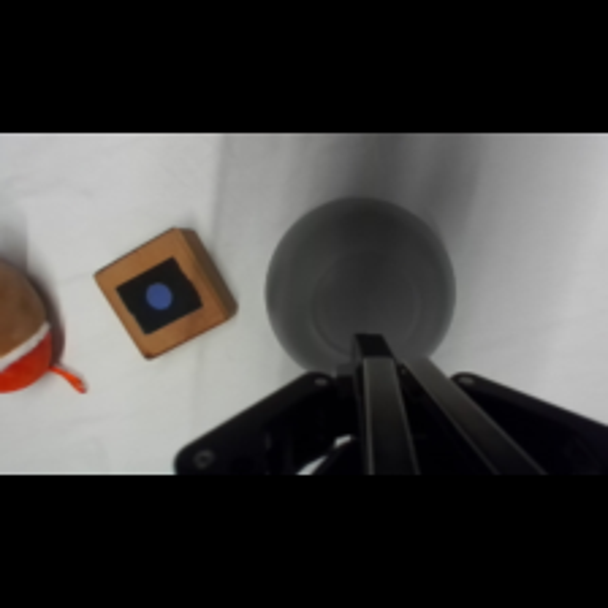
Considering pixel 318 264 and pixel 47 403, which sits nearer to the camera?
pixel 318 264

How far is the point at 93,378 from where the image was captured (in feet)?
1.12

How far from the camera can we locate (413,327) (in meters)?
0.26

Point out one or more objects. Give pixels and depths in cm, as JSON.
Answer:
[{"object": "brown block", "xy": [164, 291], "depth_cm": 28.4}]

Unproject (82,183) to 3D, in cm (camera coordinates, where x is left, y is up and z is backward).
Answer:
(20.8, 11.7, -30.6)

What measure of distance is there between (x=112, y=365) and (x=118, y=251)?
118mm

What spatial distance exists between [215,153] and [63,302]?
0.21 meters

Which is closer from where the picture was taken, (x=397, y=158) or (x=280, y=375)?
(x=397, y=158)

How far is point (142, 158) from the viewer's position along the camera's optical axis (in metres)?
0.30

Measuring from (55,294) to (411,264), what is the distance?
1.113 feet

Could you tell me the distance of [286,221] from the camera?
1.002ft

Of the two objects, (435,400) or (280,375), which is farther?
(280,375)

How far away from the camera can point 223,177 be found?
301 millimetres

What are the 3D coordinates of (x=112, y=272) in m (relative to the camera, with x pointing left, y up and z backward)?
(0.166, 0.031, -0.284)

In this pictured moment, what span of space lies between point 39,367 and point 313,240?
0.29 metres

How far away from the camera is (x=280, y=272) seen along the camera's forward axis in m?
0.28

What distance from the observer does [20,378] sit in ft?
1.01

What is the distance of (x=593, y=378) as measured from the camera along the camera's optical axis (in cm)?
32.2
